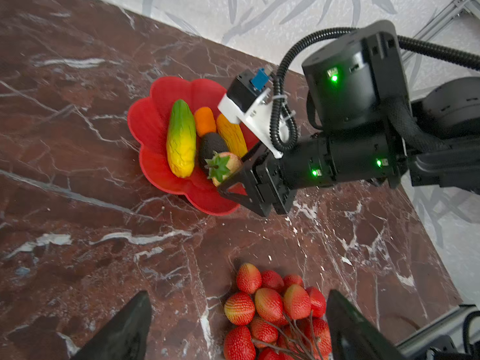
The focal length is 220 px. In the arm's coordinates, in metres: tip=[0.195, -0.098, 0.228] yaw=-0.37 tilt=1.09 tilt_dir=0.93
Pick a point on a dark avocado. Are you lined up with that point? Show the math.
Dark avocado: at (210, 147)
Spot straight below the gripper: (149, 317)
Offset right in the picture ≈ 0.044 m
Offset up in the picture ≈ 0.222 m
Picture right, in the arm's axes = (cos(yaw), sin(yaw)) = (cos(-0.37), sin(-0.37)) = (0.932, -0.362)
Picture up, in the arm's axes = (-sin(yaw), cos(yaw)) = (0.362, 0.932)
Move = offset right · picture right + offset up · picture up = 0.044 · (0.932, -0.362) + 0.222 · (0.362, 0.932) = (0.121, 0.191) m
New position = tip + move = (0.195, -0.098) + (0.121, 0.191) = (0.316, 0.093) m
Distance to move = √(0.121² + 0.191²) = 0.226 m
Lined up (within 0.02 m)? 0.226 ≥ 0.02, so no
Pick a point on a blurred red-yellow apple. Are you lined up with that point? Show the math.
Blurred red-yellow apple: at (223, 167)
Spot straight below the gripper: (149, 317)
Offset right in the picture ≈ 0.053 m
Offset up in the picture ≈ 0.167 m
Picture right, in the arm's axes = (cos(yaw), sin(yaw)) = (cos(-0.37), sin(-0.37)) = (0.932, -0.362)
Picture up, in the arm's axes = (-sin(yaw), cos(yaw)) = (0.362, 0.932)
Move = offset right · picture right + offset up · picture up = 0.053 · (0.932, -0.362) + 0.167 · (0.362, 0.932) = (0.110, 0.136) m
New position = tip + move = (0.195, -0.098) + (0.110, 0.136) = (0.305, 0.038) m
Distance to move = √(0.110² + 0.136²) = 0.175 m
Lined up (within 0.02 m)? 0.175 ≥ 0.02, so no
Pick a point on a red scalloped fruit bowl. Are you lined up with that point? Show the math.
Red scalloped fruit bowl: at (149, 125)
Spot straight below the gripper: (149, 317)
Offset right in the picture ≈ -0.052 m
Offset up in the picture ≈ 0.245 m
Picture right, in the arm's axes = (cos(yaw), sin(yaw)) = (cos(-0.37), sin(-0.37)) = (0.932, -0.362)
Picture up, in the arm's axes = (-sin(yaw), cos(yaw)) = (0.362, 0.932)
Move = offset right · picture right + offset up · picture up = -0.052 · (0.932, -0.362) + 0.245 · (0.362, 0.932) = (0.040, 0.247) m
New position = tip + move = (0.195, -0.098) + (0.040, 0.247) = (0.235, 0.149) m
Distance to move = √(0.040² + 0.247²) = 0.250 m
Lined up (within 0.02 m)? 0.250 ≥ 0.02, so no
